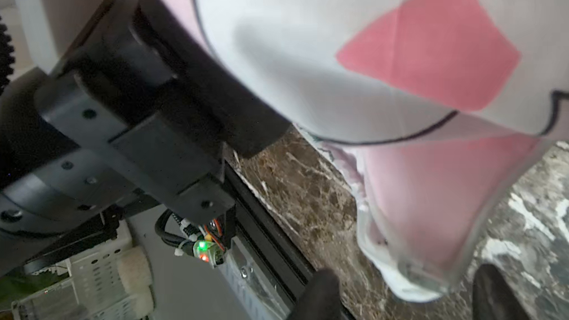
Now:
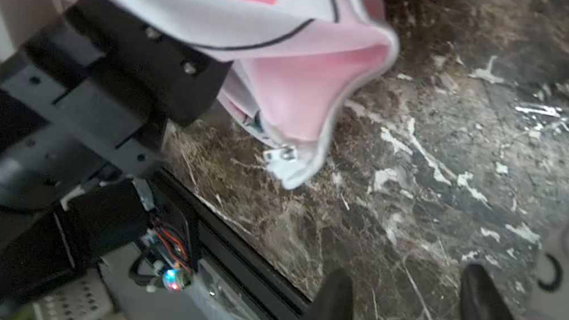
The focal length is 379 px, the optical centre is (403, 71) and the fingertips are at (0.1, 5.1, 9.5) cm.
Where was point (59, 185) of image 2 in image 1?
[95, 208]
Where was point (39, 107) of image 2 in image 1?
[89, 139]
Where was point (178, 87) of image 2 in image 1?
[249, 114]
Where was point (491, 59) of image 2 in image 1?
out of view
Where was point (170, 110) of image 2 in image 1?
[236, 142]
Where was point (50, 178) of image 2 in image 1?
[85, 203]
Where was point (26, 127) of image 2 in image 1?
[64, 146]
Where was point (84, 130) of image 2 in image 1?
[142, 171]
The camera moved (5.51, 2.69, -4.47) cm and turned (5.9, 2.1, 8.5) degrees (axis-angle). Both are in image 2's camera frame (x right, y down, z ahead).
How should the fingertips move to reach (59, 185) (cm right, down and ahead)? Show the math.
In image 1: (95, 208)
Lens distortion: small
With the camera's turn undone = (95, 208) rotated by (-5.9, -2.1, -8.5) degrees = (83, 309)
Shift in y = 309 − 185 = 124 px
Pixels from centre = 309 − 71 = 238 px
Depth = (focal length × move down − pixels from centre × move ahead) ÷ shift = (379 × 2.69 − 238 × (-4.47)) ÷ 124 = (1019.51 − (-1063.86)) ÷ 124 = 2083.37 ÷ 124 = 16.8 cm
Right of the camera ≈ -15.3 cm
Down from the camera ≈ 4.7 cm
From the fingertips = (right, down, depth) − fingertips = (-15.3, 4.7, 16.8) − (0.1, 5.1, 9.5) = (-15.4, -0.4, 7.3) cm
Would closing now pinch that exact spot? no
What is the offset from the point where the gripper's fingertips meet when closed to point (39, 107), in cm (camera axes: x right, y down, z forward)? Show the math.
In image 1: (89, 139)
Lens distortion: small
With the camera's turn undone = (89, 139) rotated by (-5.9, -2.1, -8.5) degrees = (72, 233)
Shift in y = 233 − 107 = 126 px
Pixels from centre = 233 − 71 = 162 px
Depth = (focal length × move down − pixels from centre × move ahead) ÷ shift = (379 × 2.69 − 162 × (-4.47)) ÷ 126 = (1019.51 − (-724.14)) ÷ 126 = 1743.65 ÷ 126 = 13.8 cm
Right of the camera = (x − centre x) × depth ÷ focal length = (39 − 403) × 13.8 ÷ 379 = -13.3 cm
Down from the camera = (y − centre y) × depth ÷ focal length = (107 − 71) × 13.8 ÷ 379 = 1.3 cm
From the fingertips = (right, down, depth) − fingertips = (-13.3, 1.3, 13.8) − (0.1, 5.1, 9.5) = (-13.4, -3.8, 4.3) cm
Would closing now pinch that exact spot? no
